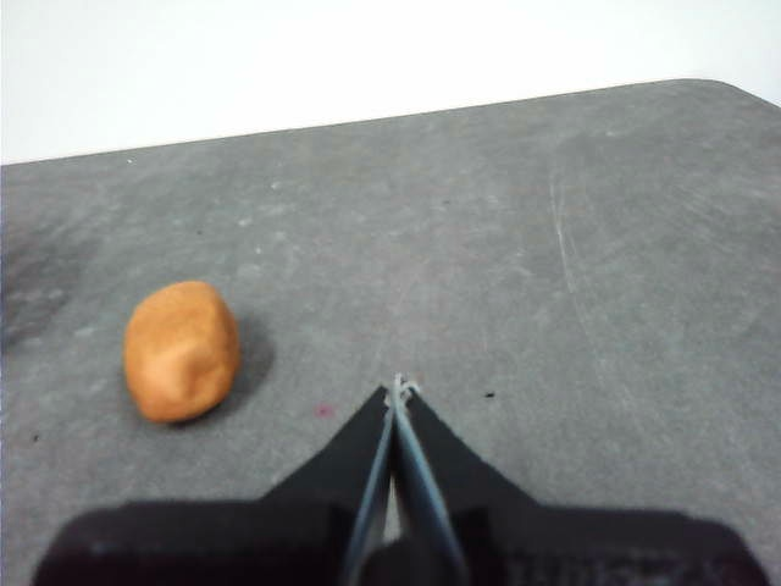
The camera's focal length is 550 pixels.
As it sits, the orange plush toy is 6 cm tall.
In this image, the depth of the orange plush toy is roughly 28 cm.
